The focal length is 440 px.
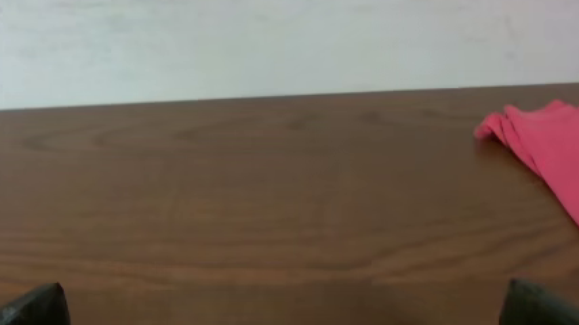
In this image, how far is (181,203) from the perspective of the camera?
1.348 feet

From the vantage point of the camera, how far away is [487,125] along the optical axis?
1.611ft

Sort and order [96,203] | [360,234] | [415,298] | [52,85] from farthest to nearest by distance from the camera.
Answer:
[52,85] > [96,203] > [360,234] > [415,298]

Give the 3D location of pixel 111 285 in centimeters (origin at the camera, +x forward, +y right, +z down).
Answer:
(32.7, -13.3, 9.2)

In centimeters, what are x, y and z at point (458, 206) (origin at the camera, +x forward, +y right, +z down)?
(39.1, 14.9, 3.9)

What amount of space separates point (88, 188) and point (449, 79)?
0.474m

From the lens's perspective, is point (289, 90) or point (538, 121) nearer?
point (538, 121)

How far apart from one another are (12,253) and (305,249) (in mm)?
244

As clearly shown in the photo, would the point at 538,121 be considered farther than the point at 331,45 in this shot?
No

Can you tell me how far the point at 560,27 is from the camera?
56.9cm

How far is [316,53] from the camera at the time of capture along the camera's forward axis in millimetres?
583

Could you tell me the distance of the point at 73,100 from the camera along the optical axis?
615 mm

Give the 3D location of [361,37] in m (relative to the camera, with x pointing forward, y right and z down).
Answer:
(0.573, 0.093, -0.164)

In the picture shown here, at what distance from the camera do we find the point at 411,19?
56.1 centimetres

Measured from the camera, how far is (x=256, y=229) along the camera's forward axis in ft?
1.234

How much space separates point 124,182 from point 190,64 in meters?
0.211

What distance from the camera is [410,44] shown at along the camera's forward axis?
578 mm

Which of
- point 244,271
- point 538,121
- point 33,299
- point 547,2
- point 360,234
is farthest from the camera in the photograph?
point 547,2

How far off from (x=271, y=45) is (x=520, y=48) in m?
0.328

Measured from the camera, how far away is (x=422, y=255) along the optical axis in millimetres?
342

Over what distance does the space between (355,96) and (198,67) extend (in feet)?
0.714

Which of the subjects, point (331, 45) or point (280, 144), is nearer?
point (280, 144)

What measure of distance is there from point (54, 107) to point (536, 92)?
66.6cm
